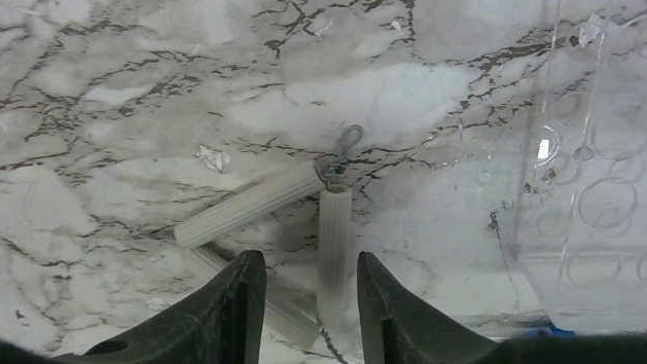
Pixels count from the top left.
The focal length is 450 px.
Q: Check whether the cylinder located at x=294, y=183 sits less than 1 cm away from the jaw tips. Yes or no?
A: no
